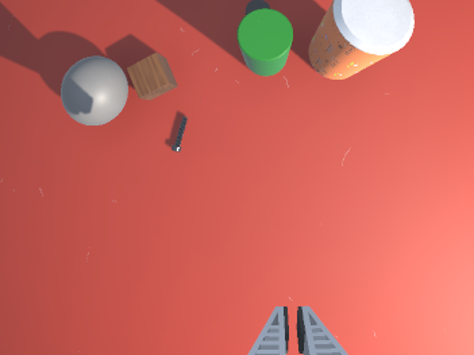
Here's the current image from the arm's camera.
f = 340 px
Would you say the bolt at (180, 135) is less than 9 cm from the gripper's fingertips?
no
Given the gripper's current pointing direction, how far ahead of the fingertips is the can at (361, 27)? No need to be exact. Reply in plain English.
In the pointing direction, the distance still to close between the jaws and the can at (361, 27) is 5 cm.
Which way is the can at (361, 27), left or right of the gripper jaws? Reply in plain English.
To line up with the can at (361, 27), the gripper must shift right.
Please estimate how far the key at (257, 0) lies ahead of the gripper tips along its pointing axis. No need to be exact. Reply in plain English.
Along the gripper's pointing direction, the key at (257, 0) lies ahead of the fingertips by 18 cm.
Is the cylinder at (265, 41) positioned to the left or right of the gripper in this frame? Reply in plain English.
In this image, the cylinder at (265, 41) sits on the gripper's left.
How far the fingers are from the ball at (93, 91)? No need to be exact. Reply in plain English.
The ball at (93, 91) lies roughly 24 cm from the fingertips.
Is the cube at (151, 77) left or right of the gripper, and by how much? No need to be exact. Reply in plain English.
The left/right displacement of the cube at (151, 77) relative to the tool tip is 12 cm left.
